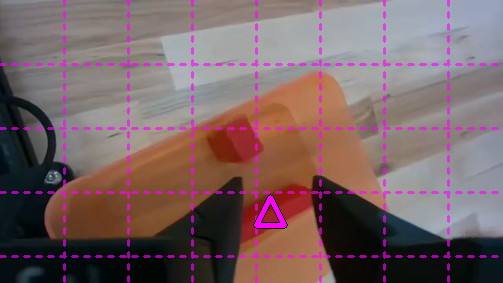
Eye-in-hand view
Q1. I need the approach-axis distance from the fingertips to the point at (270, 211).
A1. 7.4 centimetres

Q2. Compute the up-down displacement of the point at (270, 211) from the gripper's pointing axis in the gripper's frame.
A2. Down: 6.3 centimetres

